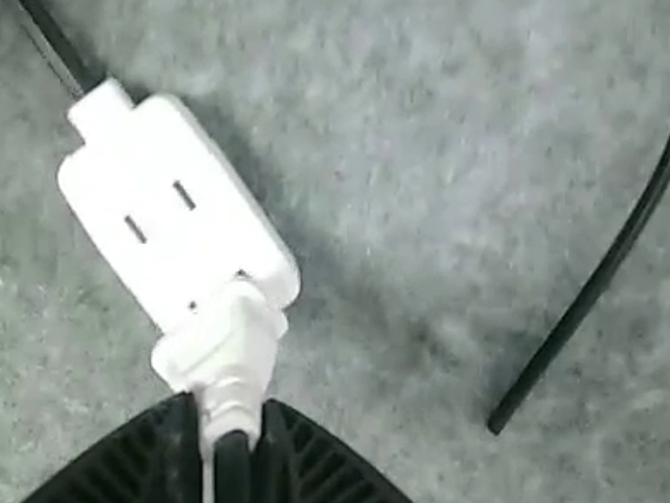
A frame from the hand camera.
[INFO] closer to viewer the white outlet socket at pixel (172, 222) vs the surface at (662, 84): The white outlet socket at pixel (172, 222).
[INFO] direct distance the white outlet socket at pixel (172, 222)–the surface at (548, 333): 9.5 cm.
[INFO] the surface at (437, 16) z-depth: 16.7 cm.
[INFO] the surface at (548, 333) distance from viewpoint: 19.0 cm.
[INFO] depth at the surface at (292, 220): 17.5 cm.
